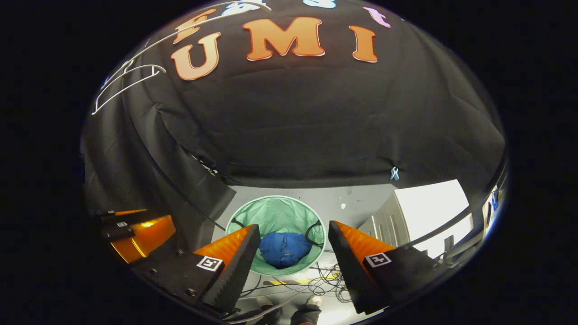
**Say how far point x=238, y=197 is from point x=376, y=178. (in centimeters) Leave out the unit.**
138.8

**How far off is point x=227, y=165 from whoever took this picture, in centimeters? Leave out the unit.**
110.9

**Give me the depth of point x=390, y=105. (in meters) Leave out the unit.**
0.713

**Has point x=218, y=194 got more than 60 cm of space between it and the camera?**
yes

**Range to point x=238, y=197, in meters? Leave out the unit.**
1.250

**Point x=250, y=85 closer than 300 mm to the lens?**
no

